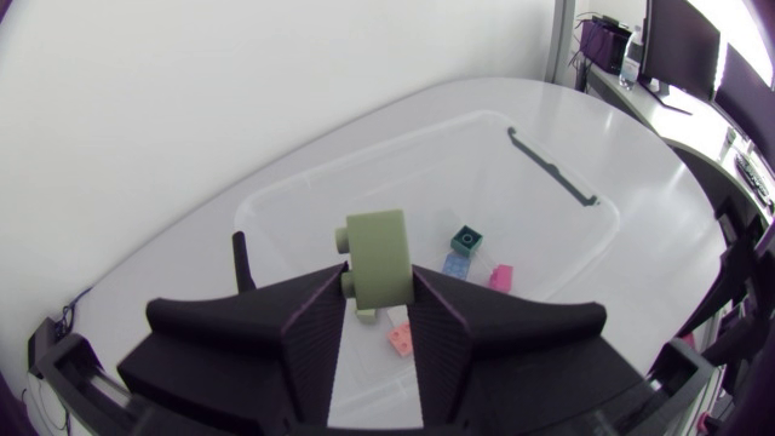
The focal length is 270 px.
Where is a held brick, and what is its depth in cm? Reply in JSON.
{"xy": [378, 257], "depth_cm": 9.2}
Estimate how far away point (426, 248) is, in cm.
36.2
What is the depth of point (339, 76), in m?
0.547
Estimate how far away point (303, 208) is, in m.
0.241
